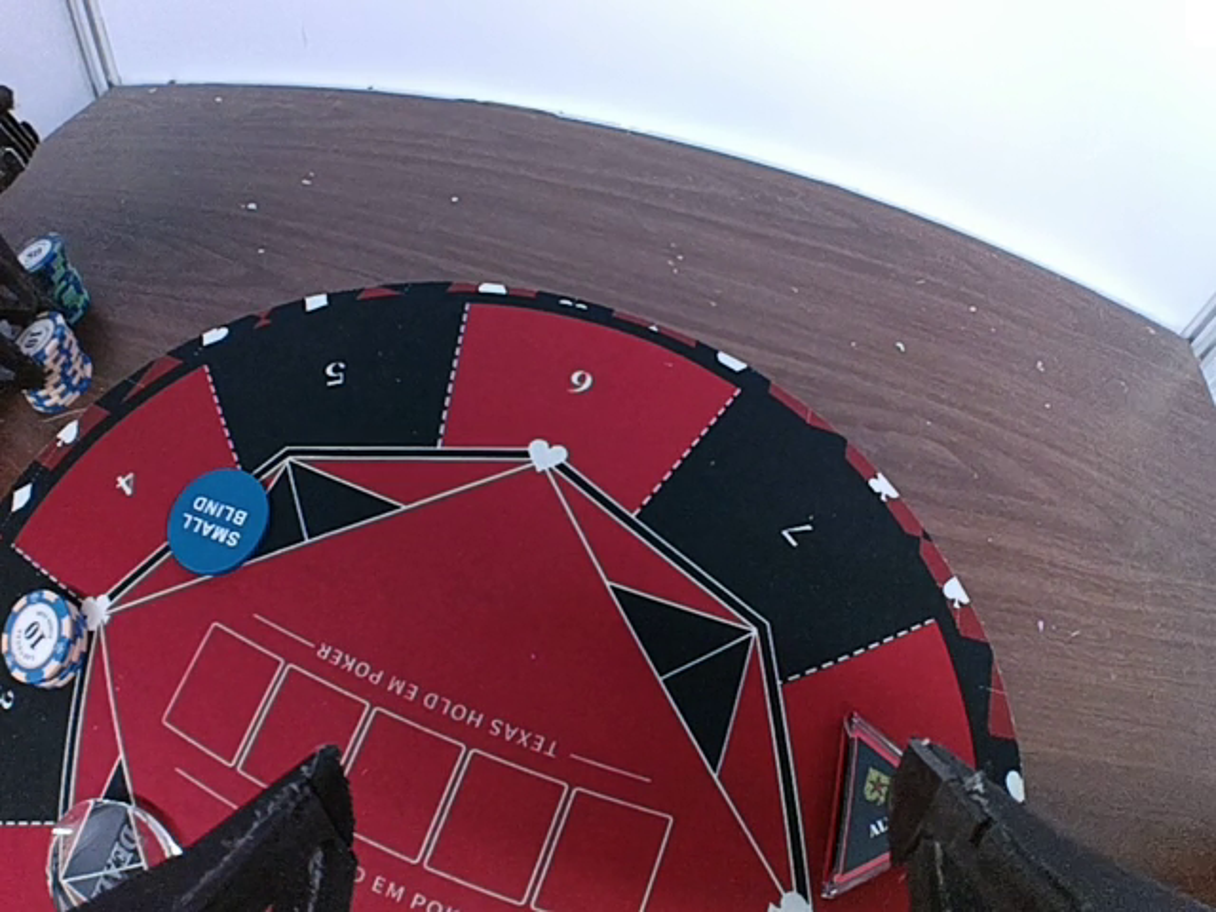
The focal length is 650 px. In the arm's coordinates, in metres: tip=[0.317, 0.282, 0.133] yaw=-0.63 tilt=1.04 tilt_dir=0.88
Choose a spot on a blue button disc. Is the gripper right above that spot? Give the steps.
Blue button disc: pixel (221, 512)
Going straight down, the gripper lands at: (593, 826)
Error right in the image ~ -0.156 m
Error up in the image ~ 0.107 m
Image right, in the arm's axes = (cos(yaw), sin(yaw)) = (cos(-0.63), sin(-0.63)) = (0.808, -0.589)
Image up, in the arm's axes = (-sin(yaw), cos(yaw)) = (0.589, 0.808)
Move = error right * image right + error up * image up = -0.156 * (0.808, -0.589) + 0.107 * (0.589, 0.808) = (-0.063, 0.178) m
Target = tip + move = (0.317, 0.282) + (-0.063, 0.178) = (0.254, 0.460) m
Distance to move = sqrt((-0.063)**2 + 0.178**2) = 0.189 m
Lined up (within 0.02 m)? 0.189 >= 0.02, so no
